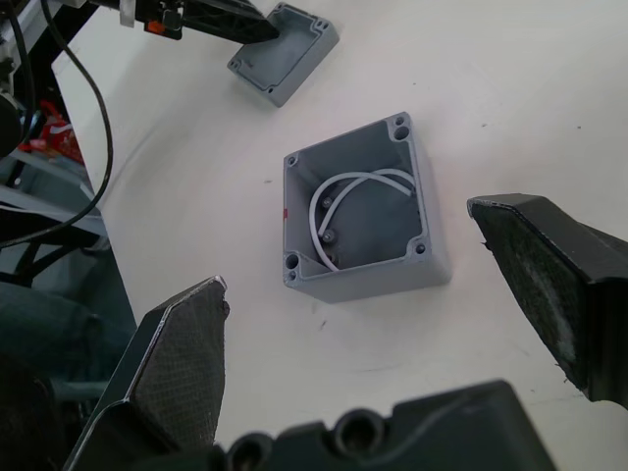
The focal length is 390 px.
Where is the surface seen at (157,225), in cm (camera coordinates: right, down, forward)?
(-12.2, -0.7, 29.3)

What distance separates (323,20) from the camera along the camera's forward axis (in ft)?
0.931

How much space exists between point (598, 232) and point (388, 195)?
0.146 m

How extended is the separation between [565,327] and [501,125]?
0.172m

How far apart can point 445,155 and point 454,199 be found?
29mm

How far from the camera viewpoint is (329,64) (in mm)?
285

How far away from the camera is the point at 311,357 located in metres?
0.195

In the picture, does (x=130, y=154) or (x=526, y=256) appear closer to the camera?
(x=526, y=256)

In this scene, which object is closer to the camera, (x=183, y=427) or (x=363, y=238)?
(x=183, y=427)

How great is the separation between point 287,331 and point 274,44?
0.761 feet

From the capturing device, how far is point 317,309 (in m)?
0.205

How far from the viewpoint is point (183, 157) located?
0.305 m

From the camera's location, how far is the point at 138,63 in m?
0.401

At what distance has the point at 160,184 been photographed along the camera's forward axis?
308 mm

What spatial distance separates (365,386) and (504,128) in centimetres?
15.6

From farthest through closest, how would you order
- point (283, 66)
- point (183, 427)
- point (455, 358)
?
point (283, 66) → point (455, 358) → point (183, 427)

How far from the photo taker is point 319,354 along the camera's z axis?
0.636 ft

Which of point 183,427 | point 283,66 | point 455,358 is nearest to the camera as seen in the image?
point 183,427

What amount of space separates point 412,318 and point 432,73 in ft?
0.524

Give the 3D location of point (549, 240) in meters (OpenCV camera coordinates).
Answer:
(0.042, 0.001, 0.069)

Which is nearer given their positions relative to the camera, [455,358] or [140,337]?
[140,337]

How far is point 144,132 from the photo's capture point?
0.346m

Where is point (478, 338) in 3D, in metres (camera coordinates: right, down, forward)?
(0.073, 0.047, 0.171)
